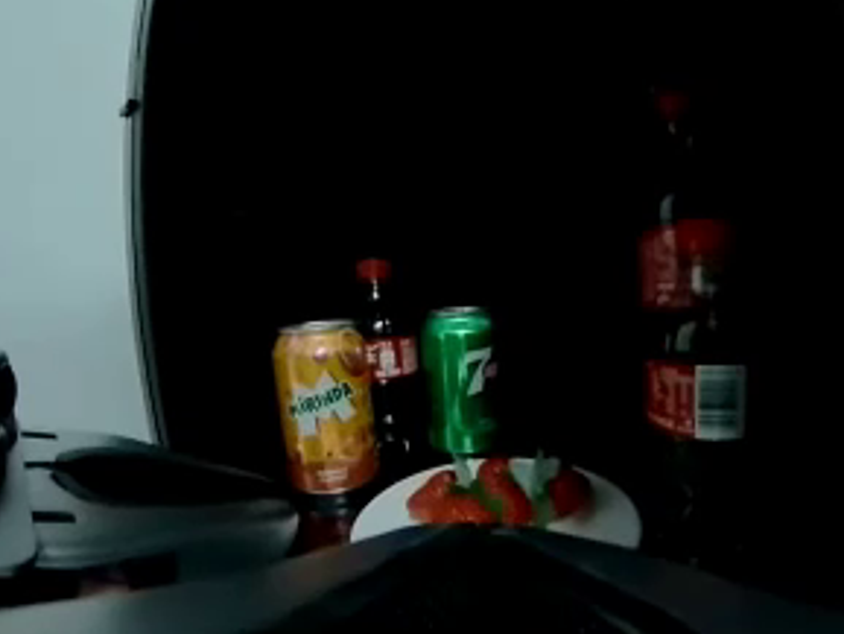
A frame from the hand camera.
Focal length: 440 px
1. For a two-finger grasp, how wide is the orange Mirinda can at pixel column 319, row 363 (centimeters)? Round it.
6 centimeters.
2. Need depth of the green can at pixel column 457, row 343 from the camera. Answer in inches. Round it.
12 inches.
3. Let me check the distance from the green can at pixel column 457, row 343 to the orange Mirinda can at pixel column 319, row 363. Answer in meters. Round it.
0.10 meters.
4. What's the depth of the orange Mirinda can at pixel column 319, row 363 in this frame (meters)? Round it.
0.26 meters.
